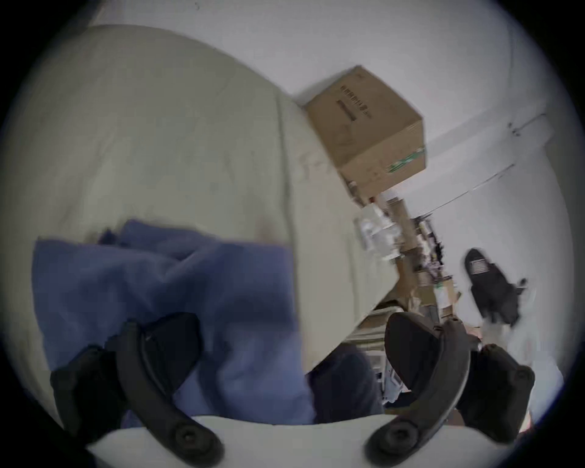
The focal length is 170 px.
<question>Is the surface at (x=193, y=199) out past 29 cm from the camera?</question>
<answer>No</answer>
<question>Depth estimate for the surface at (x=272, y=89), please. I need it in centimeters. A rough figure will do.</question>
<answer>65 cm</answer>
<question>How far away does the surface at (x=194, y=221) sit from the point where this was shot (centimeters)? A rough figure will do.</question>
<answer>17 cm</answer>
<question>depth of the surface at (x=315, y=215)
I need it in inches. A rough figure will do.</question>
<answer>16 in</answer>
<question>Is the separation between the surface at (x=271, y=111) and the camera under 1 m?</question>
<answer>Yes</answer>
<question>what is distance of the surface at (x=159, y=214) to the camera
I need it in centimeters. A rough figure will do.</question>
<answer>14 cm</answer>
